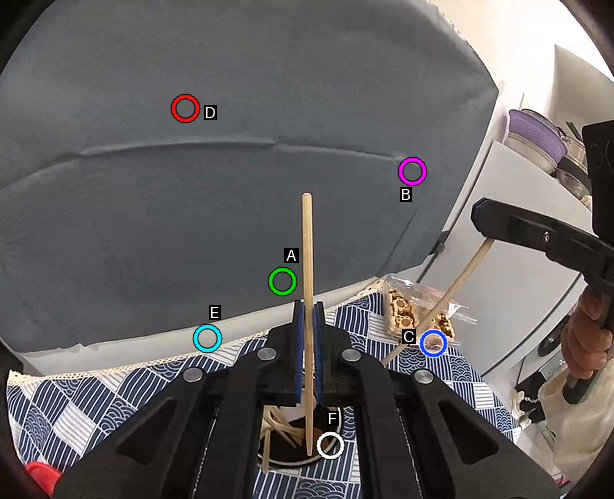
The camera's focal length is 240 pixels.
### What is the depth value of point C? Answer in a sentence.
From where the picture was taken, point C is about 424 mm away.

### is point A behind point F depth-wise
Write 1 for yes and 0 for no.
1

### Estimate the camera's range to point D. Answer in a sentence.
Measured from the camera, point D is 167 mm away.

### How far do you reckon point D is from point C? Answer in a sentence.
The segment joining point D and point C has a length of 565 mm.

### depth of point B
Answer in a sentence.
Point B sits 386 mm from the camera.

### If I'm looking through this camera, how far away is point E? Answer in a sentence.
From the look of it, point E is 366 mm from the camera.

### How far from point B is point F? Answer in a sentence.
Point B lies at a distance from point F of about 429 mm.

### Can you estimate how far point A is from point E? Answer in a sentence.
The vector from point E to point A has a length of 169 mm.

